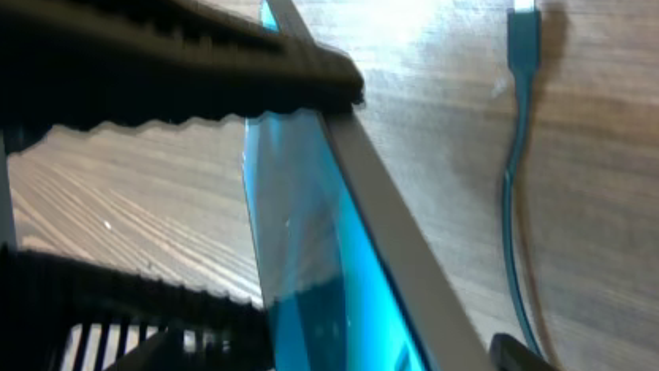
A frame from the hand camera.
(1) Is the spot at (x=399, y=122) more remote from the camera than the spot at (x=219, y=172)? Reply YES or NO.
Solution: NO
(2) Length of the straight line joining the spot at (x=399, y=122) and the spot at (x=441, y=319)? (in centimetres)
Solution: Around 19.5 cm.
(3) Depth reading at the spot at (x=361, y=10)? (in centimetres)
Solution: Estimated at 25.0 cm.
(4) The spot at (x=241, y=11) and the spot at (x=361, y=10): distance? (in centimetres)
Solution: They're about 8.9 cm apart.
